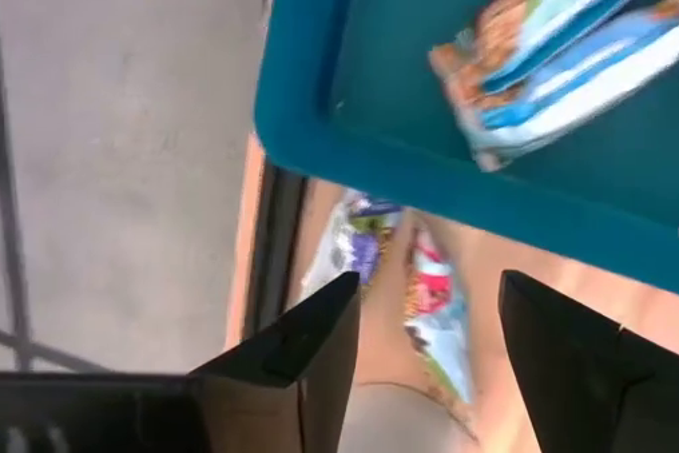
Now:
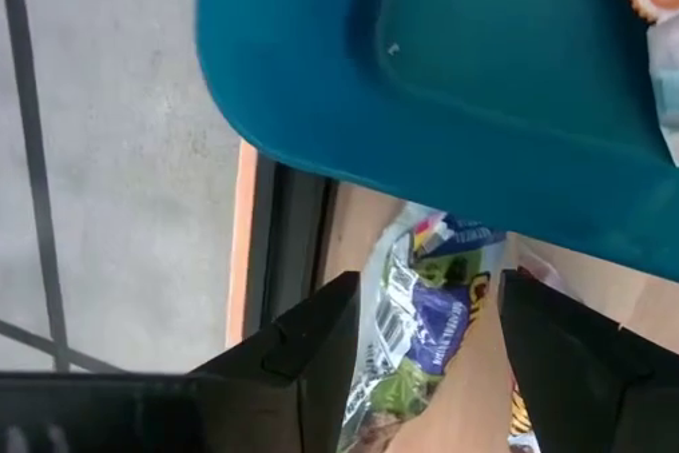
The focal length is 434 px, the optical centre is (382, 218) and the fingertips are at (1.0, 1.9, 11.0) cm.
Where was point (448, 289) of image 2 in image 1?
[369, 234]
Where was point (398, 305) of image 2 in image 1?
[343, 248]
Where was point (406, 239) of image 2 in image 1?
[347, 209]
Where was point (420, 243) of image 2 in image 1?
[354, 211]
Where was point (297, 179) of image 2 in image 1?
[286, 185]
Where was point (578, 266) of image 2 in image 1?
[443, 227]
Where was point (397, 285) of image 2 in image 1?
[342, 236]
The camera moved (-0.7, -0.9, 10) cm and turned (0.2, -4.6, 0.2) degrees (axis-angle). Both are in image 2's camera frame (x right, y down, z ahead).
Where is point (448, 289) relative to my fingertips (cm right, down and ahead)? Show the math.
In image 1: (369, 234)
Lens distortion: small
With the camera's turn undone = (369, 234) rotated by (-0.2, 4.6, -0.2) degrees = (404, 236)
Disparity in y = 236 - 289 = -53 px
Pixels from centre = 236 - 218 = 18 px
Depth = (focal length × move down - pixels from centre × move ahead) / disparity = (434 × (-0.9) - 18 × 10) / (-53) = (-390.6 - 180) / (-53) = -570.6 / (-53) = 10.8 cm
Right of the camera = (x - centre x) × depth / focal length = (448 - 382) × 10.8 / 434 = 1.6 cm
Down from the camera = (y - centre y) × depth / focal length = (289 - 218) × 10.8 / 434 = 1.8 cm
Offset = (right, down, depth) - fingertips = (1.6, 1.8, 10.8) - (1.0, 1.9, 11.0) = (0.6, -0.1, -0.2) cm
Between the fingers? yes
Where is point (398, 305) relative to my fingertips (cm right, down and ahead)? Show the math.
In image 1: (343, 248)
Lens distortion: small
With the camera's turn undone = (343, 248) rotated by (-0.2, 4.6, -0.2) degrees = (378, 249)
Disparity in y = 249 - 305 = -56 px
Pixels from centre = 249 - 218 = 31 px
Depth = (focal length × move down - pixels from centre × move ahead) / disparity = (434 × (-0.9) - 31 × 10) / (-56) = (-390.6 - 310) / (-56) = -700.6 / (-56) = 12.5 cm
Right of the camera = (x - centre x) × depth / focal length = (398 - 382) × 12.5 / 434 = 0.5 cm
Down from the camera = (y - centre y) × depth / focal length = (305 - 218) × 12.5 / 434 = 2.5 cm
Offset = (right, down, depth) - fingertips = (0.5, 2.5, 12.5) - (1.0, 1.9, 11.0) = (-0.5, 0.6, 1.5) cm
Between the fingers? maybe
